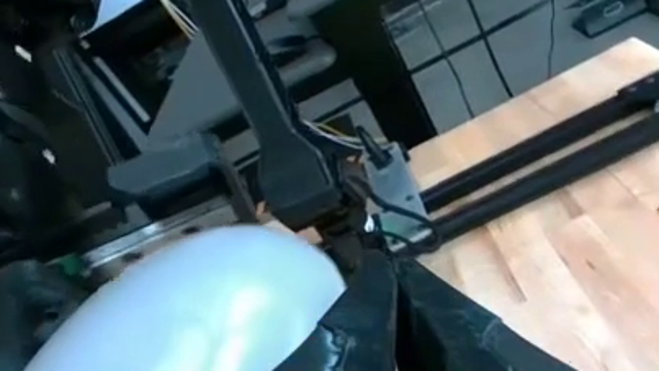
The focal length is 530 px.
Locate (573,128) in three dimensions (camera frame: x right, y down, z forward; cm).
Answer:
(26.1, -6.1, 55.8)

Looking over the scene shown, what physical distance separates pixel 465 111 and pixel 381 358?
208.1 centimetres

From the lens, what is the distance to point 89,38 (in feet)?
9.069

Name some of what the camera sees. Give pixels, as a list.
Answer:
- globe (285, 293)

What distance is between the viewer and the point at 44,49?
0.257m

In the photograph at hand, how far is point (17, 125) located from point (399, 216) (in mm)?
417

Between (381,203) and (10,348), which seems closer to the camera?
(10,348)

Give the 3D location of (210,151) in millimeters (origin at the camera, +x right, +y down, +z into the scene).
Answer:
(-35, -10, 159)

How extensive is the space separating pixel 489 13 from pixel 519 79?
694 millimetres

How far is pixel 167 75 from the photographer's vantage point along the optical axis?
3056mm

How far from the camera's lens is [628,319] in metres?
0.394

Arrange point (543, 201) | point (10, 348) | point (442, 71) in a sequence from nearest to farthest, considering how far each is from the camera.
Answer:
point (10, 348) < point (543, 201) < point (442, 71)

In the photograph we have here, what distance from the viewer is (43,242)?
167 millimetres

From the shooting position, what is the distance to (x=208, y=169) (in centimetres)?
15.6

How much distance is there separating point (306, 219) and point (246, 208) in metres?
0.331

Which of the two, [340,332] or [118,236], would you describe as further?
[118,236]

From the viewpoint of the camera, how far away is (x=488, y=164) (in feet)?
1.921

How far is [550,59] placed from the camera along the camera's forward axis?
2086 mm
